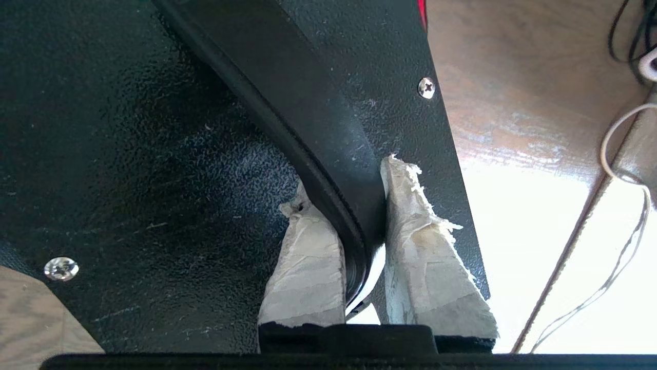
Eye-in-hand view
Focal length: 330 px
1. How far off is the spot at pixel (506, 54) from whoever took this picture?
About 42.8 centimetres.
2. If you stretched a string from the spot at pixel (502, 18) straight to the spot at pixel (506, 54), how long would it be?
~4.5 centimetres
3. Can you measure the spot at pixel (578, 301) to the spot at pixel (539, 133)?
About 44.5 centimetres, straight-line.
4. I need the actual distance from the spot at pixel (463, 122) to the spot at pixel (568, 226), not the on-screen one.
36.6 centimetres or so.
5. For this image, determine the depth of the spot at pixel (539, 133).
49.9 centimetres or so.
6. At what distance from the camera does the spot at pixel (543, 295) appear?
Depth: 67.5 centimetres.
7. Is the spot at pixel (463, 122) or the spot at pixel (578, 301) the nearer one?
Looks like the spot at pixel (463, 122).
